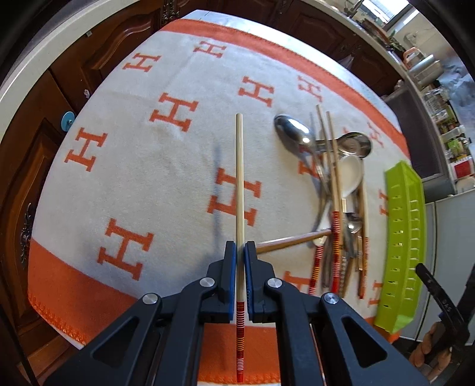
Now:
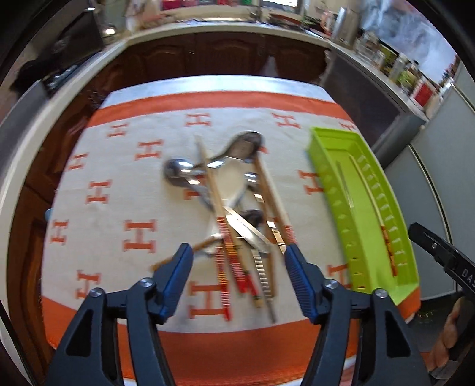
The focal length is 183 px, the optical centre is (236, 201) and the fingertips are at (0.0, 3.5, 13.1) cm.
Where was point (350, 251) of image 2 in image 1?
[390, 275]
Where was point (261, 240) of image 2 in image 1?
[352, 245]
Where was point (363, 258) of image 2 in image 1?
[401, 285]
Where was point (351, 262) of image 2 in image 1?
[386, 283]
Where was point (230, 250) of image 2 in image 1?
[337, 249]
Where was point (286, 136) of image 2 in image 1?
[374, 151]
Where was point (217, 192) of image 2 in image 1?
[338, 184]
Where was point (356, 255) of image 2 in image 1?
[394, 280]
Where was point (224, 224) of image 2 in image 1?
[338, 220]
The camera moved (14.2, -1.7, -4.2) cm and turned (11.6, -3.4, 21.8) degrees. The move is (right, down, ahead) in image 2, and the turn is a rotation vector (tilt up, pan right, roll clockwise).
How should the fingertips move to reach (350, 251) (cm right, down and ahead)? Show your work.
Match in image 1: (390, 275)
Lens distortion: too large to triangulate
Depth by eye ≈ 20.5 cm
Right of the camera ≈ 15.3 cm
Down from the camera ≈ 6.7 cm
Offset = (right, down, depth) - fingertips = (15.3, 6.7, 20.5) - (0.0, 3.5, 13.1) = (15.3, 3.2, 7.4) cm
Would the fingertips close on that exact spot? no
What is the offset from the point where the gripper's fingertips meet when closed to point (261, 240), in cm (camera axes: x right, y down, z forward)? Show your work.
Match in image 1: (352, 245)
Lens distortion: too large to triangulate
Depth by eye ≈ 21.4 cm
Right of the camera = (x - centre x) × depth / focal length = (261 - 236) × 21.4 / 183 = 2.9 cm
Down from the camera = (y - centre y) × depth / focal length = (240 - 201) × 21.4 / 183 = 4.6 cm
Offset = (right, down, depth) - fingertips = (2.9, 4.6, 21.4) - (0.0, 3.5, 13.1) = (2.9, 1.1, 8.3) cm
Would the fingertips close on that exact spot? no
